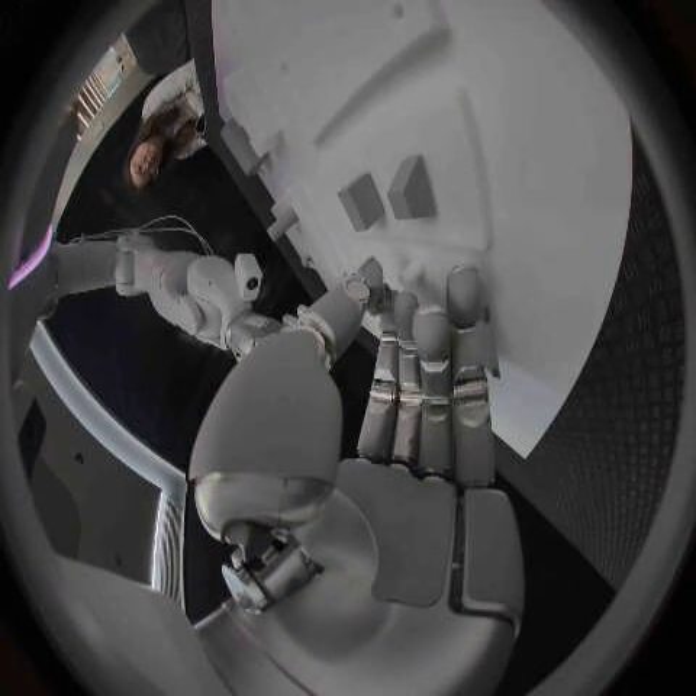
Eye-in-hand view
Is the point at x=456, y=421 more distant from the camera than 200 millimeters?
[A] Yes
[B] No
B
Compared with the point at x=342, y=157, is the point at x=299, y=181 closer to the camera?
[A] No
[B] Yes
A
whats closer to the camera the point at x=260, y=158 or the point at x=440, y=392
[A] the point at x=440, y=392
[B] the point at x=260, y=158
A
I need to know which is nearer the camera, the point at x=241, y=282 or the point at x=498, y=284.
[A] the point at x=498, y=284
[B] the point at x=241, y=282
A
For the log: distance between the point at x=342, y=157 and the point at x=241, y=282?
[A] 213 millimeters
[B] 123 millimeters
A
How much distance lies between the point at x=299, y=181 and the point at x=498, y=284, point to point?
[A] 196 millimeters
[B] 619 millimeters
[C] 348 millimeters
A
